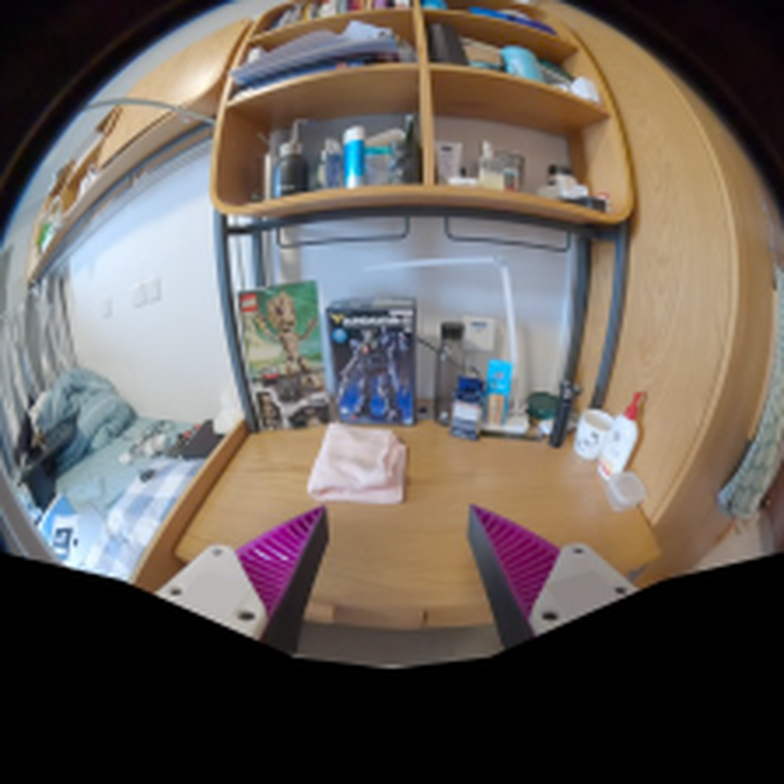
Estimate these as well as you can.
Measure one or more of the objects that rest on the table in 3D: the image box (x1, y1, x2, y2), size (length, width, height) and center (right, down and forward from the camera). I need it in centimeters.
pink folded towel: [308, 424, 406, 504]; [17.6, 17.2, 5.8]; [-6.1, 14.5, 61.5] cm

